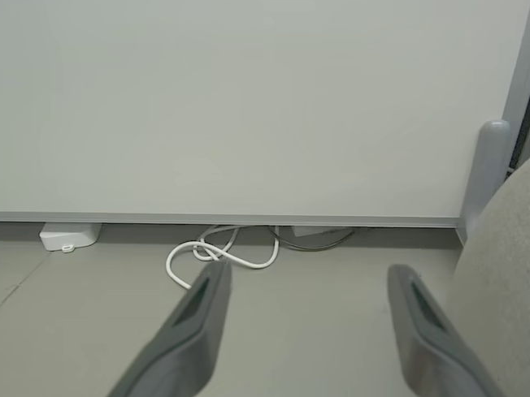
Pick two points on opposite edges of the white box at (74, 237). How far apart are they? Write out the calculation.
Actual size: about 9.8 cm
Edge pixels: (40, 237), (97, 238)
Size in pixels = sqrt((97 - 40)^2 + (238 - 237)^2) = 57 px
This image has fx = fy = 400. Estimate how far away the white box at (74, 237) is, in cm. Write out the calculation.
Depth = focal length * actual size / size in pixels = 400 * 9.8 / 57 = 68.8 cm
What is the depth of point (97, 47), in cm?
50.7
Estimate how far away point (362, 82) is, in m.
0.513
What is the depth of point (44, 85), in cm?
54.3
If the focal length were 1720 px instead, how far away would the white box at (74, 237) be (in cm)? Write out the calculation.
Depth = focal length * actual size / size in pixels = 1720 * 9.8 / 57 = 295.7 cm
